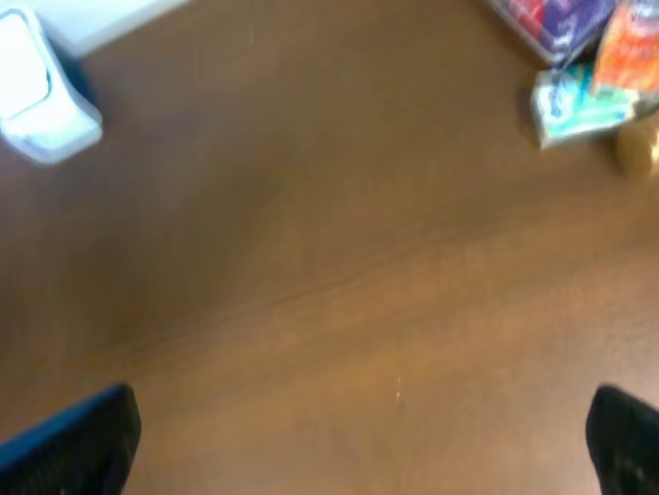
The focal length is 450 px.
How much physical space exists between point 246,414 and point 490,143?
1.111 feet

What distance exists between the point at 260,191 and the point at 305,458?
0.258 m

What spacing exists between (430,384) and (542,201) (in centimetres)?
18.9

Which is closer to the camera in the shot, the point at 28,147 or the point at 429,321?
the point at 429,321

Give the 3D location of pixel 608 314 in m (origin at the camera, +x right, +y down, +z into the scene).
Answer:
(0.229, 0.055, 0.350)

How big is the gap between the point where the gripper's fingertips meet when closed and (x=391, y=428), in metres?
0.308

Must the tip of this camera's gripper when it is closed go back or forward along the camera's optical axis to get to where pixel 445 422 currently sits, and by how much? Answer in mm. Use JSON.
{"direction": "forward", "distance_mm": 270}

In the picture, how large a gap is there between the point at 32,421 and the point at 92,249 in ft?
0.603

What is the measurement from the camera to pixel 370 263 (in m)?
0.415

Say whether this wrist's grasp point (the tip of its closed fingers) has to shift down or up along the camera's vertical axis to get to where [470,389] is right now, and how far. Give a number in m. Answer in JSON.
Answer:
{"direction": "down", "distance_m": 0.084}

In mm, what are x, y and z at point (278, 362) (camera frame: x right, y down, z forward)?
(-47, 106, 416)

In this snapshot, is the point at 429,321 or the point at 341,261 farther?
the point at 341,261

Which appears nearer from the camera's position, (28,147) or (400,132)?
(400,132)

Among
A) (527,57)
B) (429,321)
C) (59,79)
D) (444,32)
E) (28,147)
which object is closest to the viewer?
(429,321)

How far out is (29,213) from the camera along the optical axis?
1.786 ft

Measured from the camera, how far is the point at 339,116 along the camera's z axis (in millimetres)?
463

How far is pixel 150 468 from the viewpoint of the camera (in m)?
0.424

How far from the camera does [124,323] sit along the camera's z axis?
0.471 m

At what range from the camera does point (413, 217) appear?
414 millimetres

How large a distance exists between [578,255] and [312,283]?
23.8 cm

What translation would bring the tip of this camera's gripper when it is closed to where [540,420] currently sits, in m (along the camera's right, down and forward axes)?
(0.163, 0.104, 0.251)

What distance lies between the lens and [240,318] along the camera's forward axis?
1.432ft

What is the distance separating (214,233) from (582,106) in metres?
0.363

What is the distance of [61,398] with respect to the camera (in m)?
0.469

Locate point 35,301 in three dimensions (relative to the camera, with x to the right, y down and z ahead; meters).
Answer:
(-0.324, 0.060, 0.509)

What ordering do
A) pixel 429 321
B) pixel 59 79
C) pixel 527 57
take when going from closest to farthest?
pixel 429 321, pixel 527 57, pixel 59 79

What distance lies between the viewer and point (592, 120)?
355 mm
